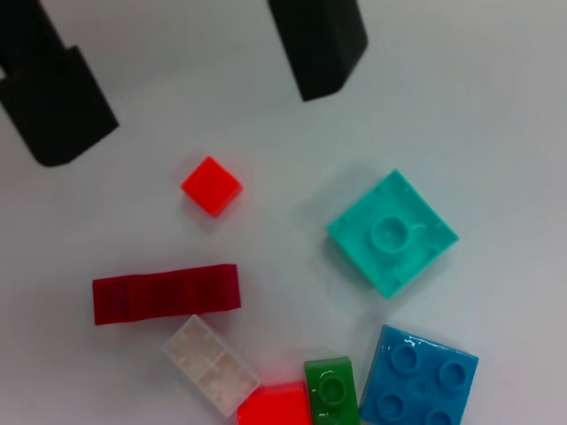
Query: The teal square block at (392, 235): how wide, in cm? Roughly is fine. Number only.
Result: 3
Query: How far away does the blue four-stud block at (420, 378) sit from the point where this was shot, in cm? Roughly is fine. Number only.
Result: 18
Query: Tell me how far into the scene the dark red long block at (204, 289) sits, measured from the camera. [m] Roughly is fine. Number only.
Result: 0.18
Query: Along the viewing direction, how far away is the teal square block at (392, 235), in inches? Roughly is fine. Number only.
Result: 7
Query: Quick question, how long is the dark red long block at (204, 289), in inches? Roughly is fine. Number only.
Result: 2
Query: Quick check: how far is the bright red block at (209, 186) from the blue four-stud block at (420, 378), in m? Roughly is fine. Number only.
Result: 0.10
